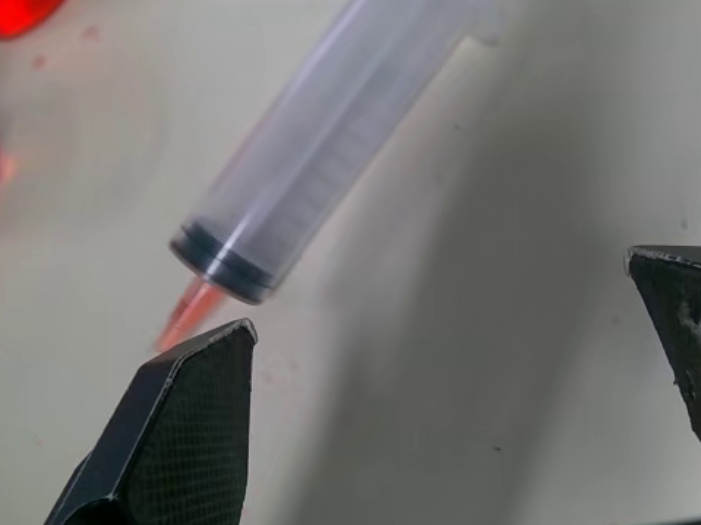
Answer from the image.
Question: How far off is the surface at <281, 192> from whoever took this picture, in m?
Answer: 0.181 m

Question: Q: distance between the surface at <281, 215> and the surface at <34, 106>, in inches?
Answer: 5.8 in

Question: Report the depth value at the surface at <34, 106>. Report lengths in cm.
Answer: 25.8 cm

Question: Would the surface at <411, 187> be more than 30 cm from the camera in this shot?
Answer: no

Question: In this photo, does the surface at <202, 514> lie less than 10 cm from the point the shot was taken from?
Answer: yes

